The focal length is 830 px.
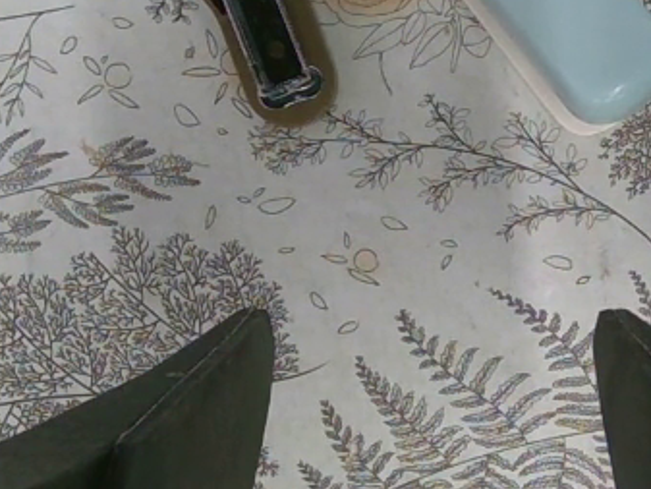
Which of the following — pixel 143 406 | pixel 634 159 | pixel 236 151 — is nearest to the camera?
pixel 143 406

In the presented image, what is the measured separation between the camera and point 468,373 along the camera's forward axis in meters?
0.255

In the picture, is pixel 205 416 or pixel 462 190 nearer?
pixel 205 416

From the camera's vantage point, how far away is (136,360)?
0.894 ft

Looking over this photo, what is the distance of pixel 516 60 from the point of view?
24.0cm

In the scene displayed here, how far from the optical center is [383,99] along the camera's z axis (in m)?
0.251

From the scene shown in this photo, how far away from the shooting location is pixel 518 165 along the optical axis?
246 millimetres

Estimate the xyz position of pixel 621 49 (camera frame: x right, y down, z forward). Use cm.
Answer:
(6.9, -4.6, 18.6)

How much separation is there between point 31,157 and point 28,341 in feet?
0.189

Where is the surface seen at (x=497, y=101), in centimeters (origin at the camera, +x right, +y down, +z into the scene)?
(5.2, -4.3, 24.5)

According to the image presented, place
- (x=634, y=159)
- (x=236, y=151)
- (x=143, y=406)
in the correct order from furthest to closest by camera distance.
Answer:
(x=236, y=151), (x=634, y=159), (x=143, y=406)

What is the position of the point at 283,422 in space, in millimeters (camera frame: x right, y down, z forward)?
(-12, 55, 267)

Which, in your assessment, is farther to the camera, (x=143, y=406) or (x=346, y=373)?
(x=346, y=373)

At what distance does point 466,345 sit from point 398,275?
30 millimetres

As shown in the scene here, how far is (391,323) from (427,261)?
2.2cm

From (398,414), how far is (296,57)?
113 millimetres

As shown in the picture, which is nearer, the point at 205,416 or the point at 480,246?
the point at 205,416

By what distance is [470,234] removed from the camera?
0.821 feet

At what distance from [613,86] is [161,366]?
0.414ft

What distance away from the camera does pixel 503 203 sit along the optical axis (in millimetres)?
248

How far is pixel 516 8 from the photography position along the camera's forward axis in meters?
0.192

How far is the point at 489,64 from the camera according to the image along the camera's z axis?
244 mm

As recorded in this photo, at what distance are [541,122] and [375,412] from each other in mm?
103
